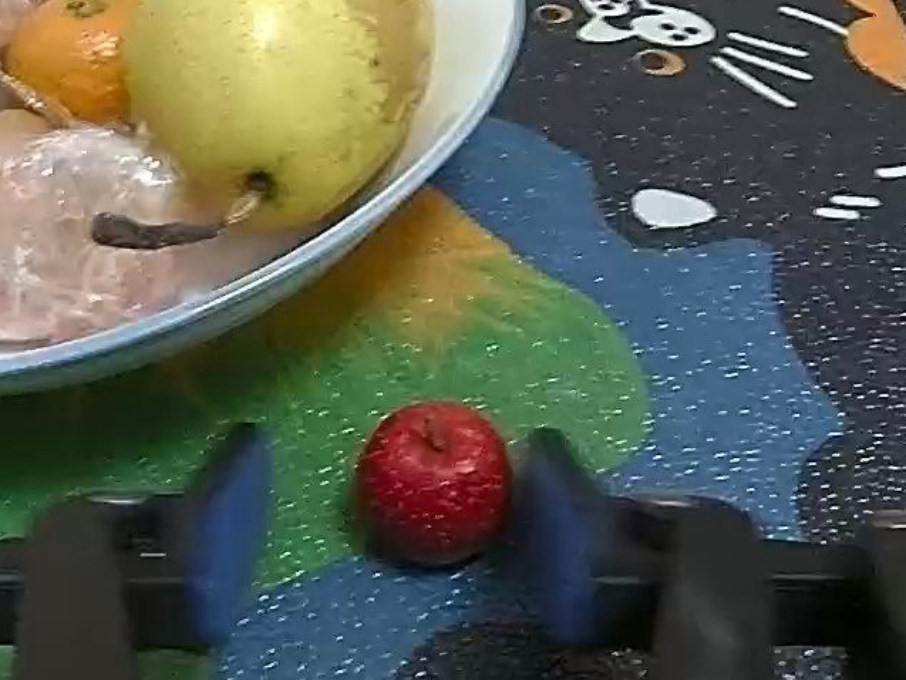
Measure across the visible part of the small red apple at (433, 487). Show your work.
Real size ≈ 2.5 cm
Opposite edges: (433, 401), (433, 565)
Size in pixels = 565 - 401 = 164 px
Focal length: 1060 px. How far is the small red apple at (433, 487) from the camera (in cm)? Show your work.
Depth = focal length · real size / size in pixels = 1060 · 2.5 / 164 = 16.2 cm
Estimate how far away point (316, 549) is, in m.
0.165
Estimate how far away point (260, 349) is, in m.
0.200
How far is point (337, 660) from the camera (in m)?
0.150
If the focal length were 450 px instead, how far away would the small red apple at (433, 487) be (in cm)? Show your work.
Depth = focal length · real size / size in pixels = 450 · 2.5 / 164 = 6.9 cm
